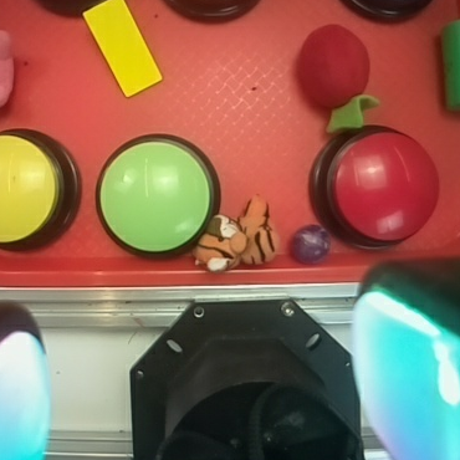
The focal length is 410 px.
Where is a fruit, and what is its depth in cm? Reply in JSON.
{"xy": [333, 66], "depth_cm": 26.2}
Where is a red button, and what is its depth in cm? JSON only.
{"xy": [379, 183], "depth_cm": 26.5}
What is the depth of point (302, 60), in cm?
28.2
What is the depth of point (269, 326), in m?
0.273
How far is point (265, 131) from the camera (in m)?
0.301
